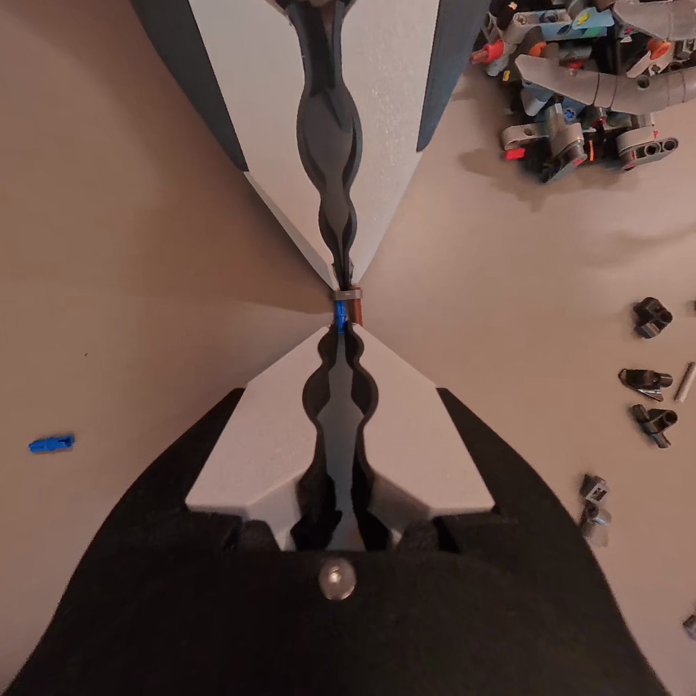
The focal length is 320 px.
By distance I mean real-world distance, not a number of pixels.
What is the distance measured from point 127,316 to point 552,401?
0.211m

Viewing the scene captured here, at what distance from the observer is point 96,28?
0.162m

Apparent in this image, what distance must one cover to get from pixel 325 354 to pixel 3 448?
0.485 feet

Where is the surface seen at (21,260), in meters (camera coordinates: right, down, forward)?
(-0.150, -0.040, 0.144)

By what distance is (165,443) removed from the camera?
0.141 metres

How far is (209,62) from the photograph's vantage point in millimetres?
88

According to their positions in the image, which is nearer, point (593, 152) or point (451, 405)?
point (451, 405)

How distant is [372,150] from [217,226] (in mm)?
88

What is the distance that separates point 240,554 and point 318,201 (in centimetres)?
10.8

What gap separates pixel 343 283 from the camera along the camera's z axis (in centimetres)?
15.2

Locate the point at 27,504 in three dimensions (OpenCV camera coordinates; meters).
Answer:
(-0.138, 0.067, 0.132)

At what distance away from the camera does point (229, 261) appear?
155 mm

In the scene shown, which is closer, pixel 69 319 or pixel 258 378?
pixel 258 378

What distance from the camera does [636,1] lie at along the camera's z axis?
0.410ft

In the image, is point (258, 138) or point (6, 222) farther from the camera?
point (6, 222)

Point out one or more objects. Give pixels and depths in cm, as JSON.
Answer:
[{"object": "short brown plastic axle", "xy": [357, 310], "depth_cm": 15.5}]

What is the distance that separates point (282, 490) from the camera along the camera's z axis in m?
0.065

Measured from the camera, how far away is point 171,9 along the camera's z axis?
80 mm
